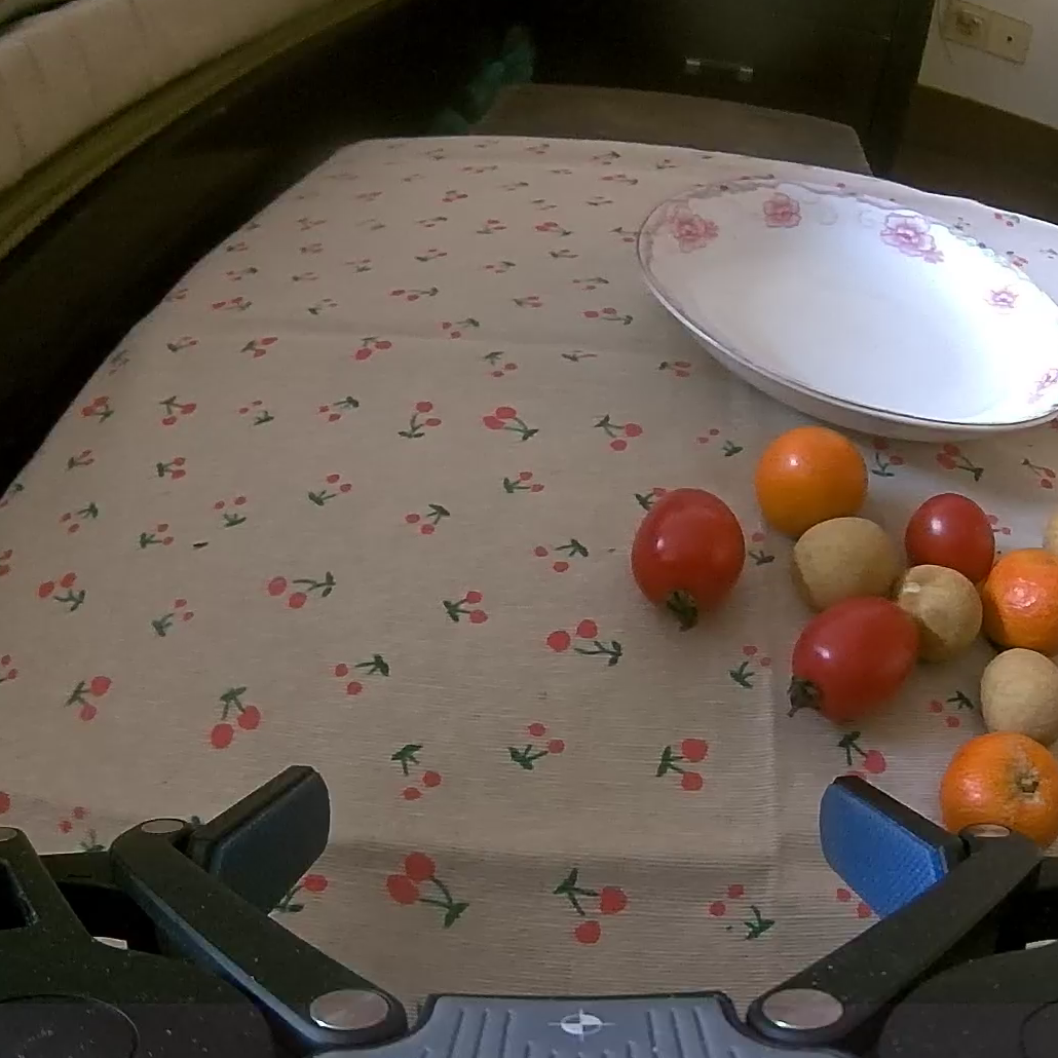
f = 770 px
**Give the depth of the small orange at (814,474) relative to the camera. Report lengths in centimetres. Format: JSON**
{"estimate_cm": 21.0}

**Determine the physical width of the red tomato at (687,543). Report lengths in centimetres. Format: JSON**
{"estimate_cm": 3.2}

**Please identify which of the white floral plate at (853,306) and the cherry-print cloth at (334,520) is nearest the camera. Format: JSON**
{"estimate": "cherry-print cloth"}

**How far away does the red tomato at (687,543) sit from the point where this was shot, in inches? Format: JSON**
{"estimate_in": 7.7}

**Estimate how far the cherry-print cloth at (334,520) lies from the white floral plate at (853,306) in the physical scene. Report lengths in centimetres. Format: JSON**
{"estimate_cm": 23.4}

